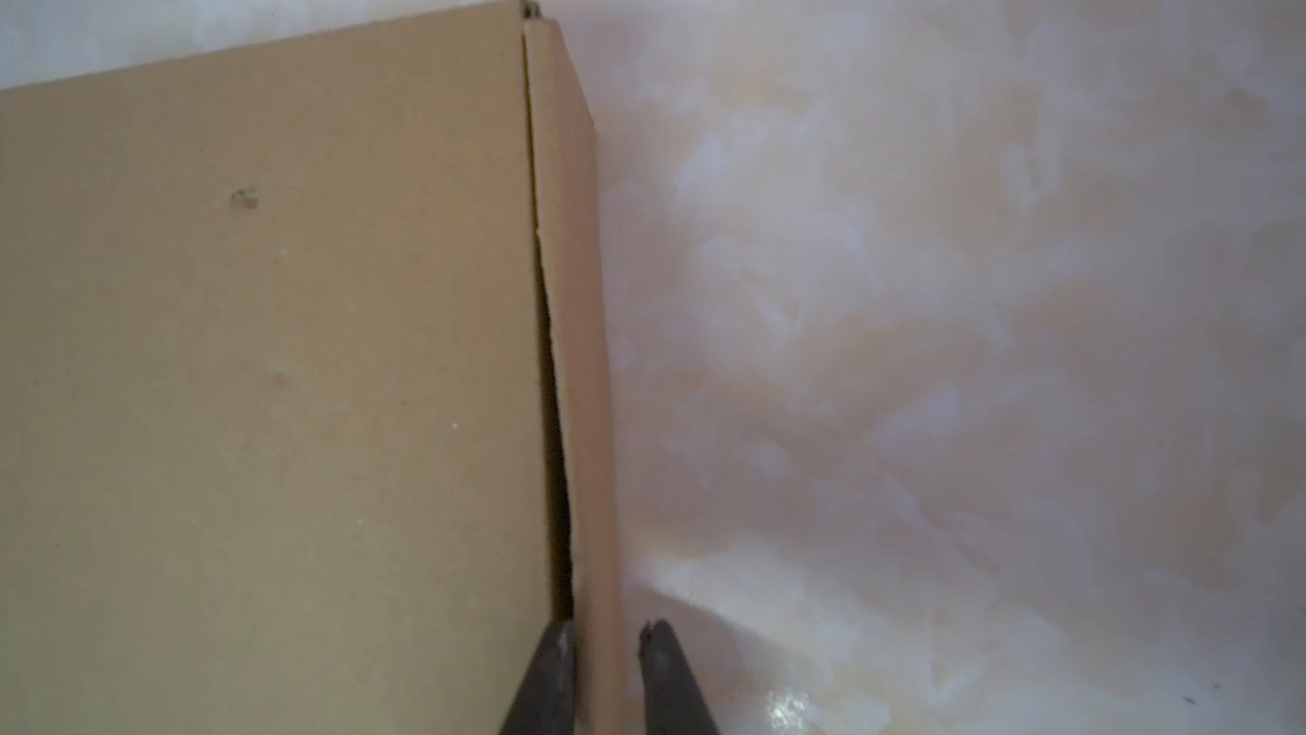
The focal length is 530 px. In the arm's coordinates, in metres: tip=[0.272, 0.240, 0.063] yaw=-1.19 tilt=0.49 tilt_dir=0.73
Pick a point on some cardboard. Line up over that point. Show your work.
Cardboard: at (269, 405)
Spot straight below the gripper: (612, 610)
Offset right in the image: about -0.069 m
Offset up in the image: about 0.041 m
Image right, in the arm's axes = (cos(yaw), sin(yaw)) = (cos(-1.19), sin(-1.19)) = (0.372, -0.928)
Image up, in the arm's axes = (-sin(yaw), cos(yaw)) = (0.928, 0.372)
Move = offset right * image right + offset up * image up = -0.069 * (0.372, -0.928) + 0.041 * (0.928, 0.372) = (0.012, 0.079) m
Target = tip + move = (0.272, 0.240) + (0.012, 0.079) = (0.284, 0.319) m
Distance to move = sqrt(0.012^2 + 0.079^2) = 0.080 m
Already lined up (within 0.02 m)? 0.080 >= 0.02, so no
